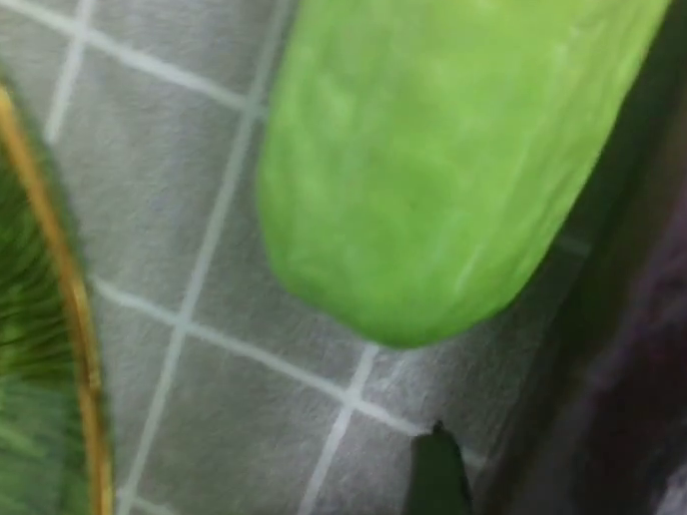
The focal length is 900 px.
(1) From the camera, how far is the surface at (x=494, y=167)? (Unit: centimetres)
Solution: 12.1 centimetres.
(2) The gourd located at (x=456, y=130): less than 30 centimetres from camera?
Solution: yes
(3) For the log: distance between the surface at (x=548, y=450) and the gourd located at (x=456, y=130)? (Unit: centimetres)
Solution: Straight line: 5.4 centimetres.
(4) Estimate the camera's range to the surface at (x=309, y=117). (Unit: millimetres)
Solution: Approximately 129 millimetres.
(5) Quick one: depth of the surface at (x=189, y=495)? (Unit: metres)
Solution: Estimated at 0.206 metres.
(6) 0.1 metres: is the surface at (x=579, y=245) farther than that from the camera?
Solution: yes
